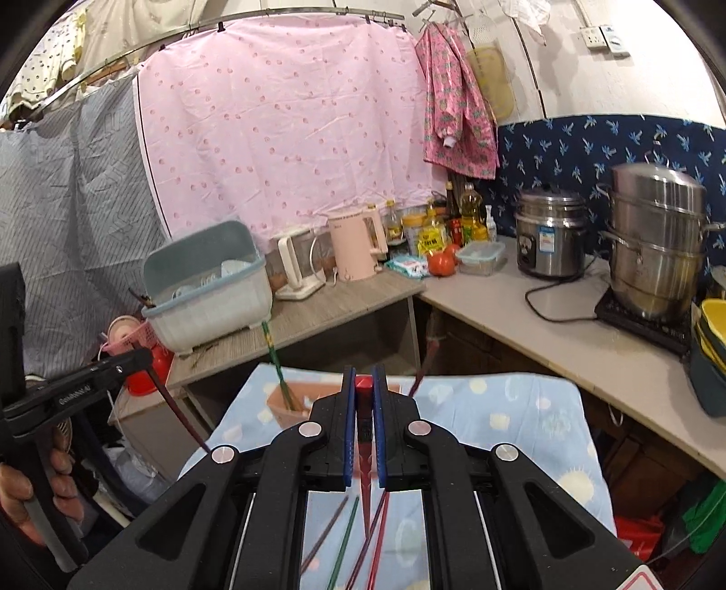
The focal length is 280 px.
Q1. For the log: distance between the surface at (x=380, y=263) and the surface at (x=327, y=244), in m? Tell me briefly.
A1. The surface at (x=327, y=244) lies at a distance from the surface at (x=380, y=263) of about 0.219 metres.

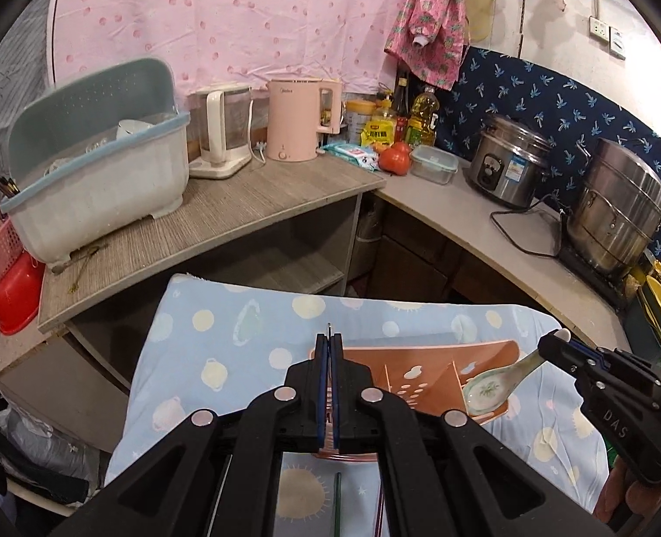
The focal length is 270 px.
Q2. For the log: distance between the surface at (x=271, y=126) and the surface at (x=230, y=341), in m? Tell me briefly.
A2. The surface at (x=230, y=341) lies at a distance from the surface at (x=271, y=126) of about 0.571 metres.

